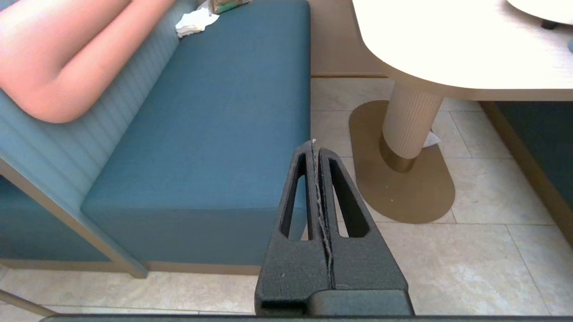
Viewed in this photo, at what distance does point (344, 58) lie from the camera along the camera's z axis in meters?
1.64

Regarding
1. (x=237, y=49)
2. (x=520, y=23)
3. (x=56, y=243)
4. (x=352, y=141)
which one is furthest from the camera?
(x=352, y=141)

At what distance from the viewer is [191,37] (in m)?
1.13

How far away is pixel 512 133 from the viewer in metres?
1.29

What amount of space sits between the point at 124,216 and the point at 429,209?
103.8 centimetres

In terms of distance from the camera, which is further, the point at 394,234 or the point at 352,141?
the point at 352,141

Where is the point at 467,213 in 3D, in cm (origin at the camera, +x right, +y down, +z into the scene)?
(70.4, 17.5, 111.3)

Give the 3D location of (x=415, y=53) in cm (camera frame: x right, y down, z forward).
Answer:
(20.1, -17.4, 44.3)

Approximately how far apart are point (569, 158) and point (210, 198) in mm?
1204

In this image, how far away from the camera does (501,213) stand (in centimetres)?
110.7

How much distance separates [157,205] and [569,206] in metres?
1.31

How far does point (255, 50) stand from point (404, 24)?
619 mm

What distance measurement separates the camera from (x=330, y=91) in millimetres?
1662

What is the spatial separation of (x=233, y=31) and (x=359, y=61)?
31.96 inches

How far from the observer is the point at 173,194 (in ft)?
2.01

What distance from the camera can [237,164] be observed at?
66.4cm

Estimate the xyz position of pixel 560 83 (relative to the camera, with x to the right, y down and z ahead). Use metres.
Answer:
(0.368, -0.112, 0.384)

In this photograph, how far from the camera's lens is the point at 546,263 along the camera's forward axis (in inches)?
38.43

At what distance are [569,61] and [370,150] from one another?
932 mm

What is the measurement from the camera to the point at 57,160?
556 mm

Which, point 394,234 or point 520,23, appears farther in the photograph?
point 394,234

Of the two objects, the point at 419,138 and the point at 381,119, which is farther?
the point at 381,119

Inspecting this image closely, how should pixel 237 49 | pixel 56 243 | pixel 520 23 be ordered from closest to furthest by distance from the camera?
pixel 520 23, pixel 56 243, pixel 237 49
